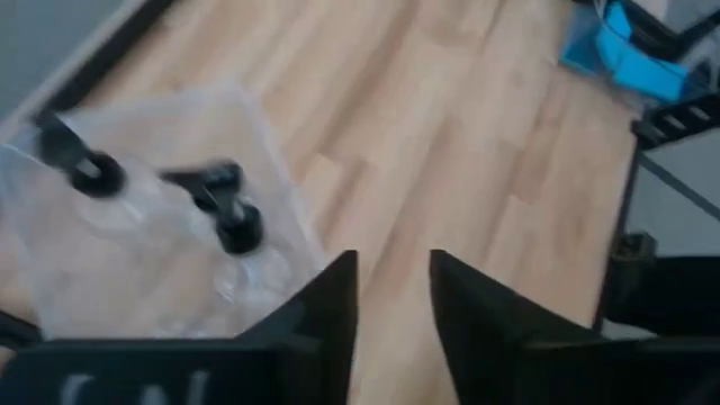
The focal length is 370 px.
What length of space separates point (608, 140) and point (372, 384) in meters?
0.565

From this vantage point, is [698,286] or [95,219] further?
[698,286]

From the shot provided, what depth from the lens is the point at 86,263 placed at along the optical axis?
14.69 inches

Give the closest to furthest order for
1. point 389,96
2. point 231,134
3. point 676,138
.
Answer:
point 231,134 → point 389,96 → point 676,138

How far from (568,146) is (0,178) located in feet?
2.465

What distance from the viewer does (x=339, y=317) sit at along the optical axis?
0.070 metres

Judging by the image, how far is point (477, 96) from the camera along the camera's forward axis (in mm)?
569

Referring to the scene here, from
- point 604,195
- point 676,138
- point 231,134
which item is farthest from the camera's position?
point 676,138

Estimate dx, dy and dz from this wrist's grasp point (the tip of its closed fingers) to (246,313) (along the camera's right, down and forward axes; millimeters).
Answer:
(-140, 101, 297)

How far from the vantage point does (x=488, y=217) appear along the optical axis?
52.4 cm

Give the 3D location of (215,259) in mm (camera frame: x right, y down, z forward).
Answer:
(-166, 60, 409)

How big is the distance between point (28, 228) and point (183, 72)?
0.237m

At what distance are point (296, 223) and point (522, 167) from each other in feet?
1.175

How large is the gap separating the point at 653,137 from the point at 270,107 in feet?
2.208

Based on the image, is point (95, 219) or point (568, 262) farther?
point (568, 262)

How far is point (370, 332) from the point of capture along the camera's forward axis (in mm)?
440

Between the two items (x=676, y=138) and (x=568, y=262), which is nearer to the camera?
(x=568, y=262)

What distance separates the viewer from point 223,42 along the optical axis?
0.471m

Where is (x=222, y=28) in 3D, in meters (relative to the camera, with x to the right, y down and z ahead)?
(-0.185, -0.233, 0.475)

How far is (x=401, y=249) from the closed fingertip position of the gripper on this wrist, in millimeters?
370

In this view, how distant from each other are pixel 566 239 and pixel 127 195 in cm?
59.6

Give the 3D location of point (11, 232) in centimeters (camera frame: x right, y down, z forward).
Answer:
(-35.2, 2.7, 36.1)

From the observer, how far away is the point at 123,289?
377mm

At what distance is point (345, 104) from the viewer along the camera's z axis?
1.643 ft

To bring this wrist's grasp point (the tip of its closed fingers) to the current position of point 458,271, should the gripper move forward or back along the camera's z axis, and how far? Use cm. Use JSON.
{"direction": "back", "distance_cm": 2.2}

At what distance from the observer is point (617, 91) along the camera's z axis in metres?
0.664

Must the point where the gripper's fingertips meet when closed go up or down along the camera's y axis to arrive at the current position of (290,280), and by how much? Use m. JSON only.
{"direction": "down", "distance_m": 0.069}
